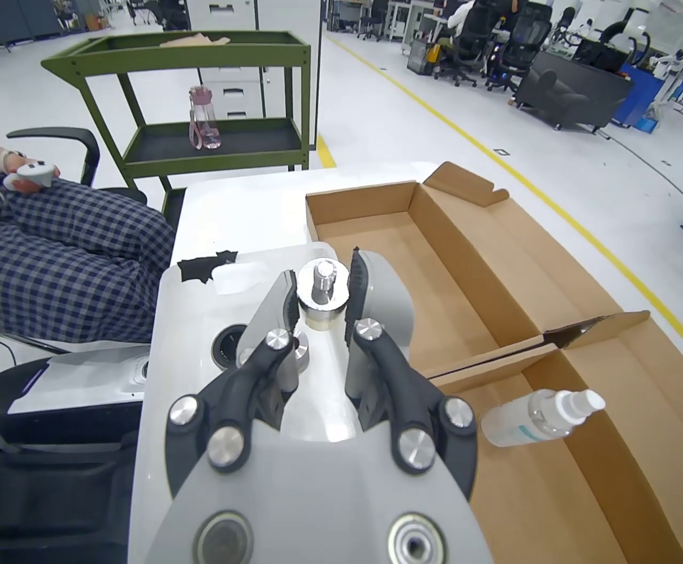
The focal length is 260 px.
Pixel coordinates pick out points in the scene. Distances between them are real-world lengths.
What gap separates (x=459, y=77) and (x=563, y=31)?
1.338 meters

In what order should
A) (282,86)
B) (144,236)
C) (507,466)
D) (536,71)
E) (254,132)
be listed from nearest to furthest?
(507,466)
(144,236)
(254,132)
(282,86)
(536,71)

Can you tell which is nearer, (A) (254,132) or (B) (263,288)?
(B) (263,288)

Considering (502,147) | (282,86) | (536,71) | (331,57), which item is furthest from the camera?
(331,57)

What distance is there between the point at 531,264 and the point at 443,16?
4.904m

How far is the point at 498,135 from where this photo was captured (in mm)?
2372

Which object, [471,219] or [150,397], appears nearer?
[150,397]

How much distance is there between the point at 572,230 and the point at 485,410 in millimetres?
1831

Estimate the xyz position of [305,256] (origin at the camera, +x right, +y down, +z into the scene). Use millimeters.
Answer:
(-37, -20, 323)

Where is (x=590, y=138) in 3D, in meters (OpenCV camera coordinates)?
(3.014, -1.580, 2.695)

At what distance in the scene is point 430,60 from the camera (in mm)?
3514

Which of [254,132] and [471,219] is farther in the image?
[254,132]

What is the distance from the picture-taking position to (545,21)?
9.180 ft

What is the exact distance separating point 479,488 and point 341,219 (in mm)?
425

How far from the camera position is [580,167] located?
2.121 meters

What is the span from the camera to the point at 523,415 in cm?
21.5

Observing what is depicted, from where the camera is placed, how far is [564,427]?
0.186 m

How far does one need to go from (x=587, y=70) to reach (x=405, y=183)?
11.923ft

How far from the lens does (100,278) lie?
1.553 ft

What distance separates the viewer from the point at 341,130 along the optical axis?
2163mm

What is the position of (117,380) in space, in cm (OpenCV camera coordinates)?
(-45.2, 22.4, 50.8)

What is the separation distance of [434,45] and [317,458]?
486.2 centimetres

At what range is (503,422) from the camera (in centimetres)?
23.9
